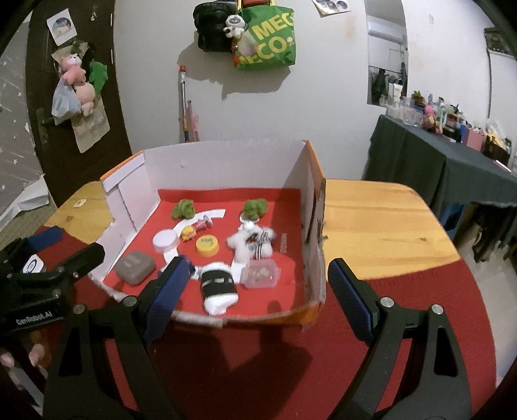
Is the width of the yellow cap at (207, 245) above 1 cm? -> Yes
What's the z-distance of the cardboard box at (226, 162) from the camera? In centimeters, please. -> 30.0 cm
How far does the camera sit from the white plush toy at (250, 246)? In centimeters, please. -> 23.2 cm
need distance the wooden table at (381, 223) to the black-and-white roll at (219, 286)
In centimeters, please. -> 25.9 cm
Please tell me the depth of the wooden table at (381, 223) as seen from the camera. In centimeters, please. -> 27.4 cm
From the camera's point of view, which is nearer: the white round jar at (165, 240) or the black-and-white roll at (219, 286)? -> The black-and-white roll
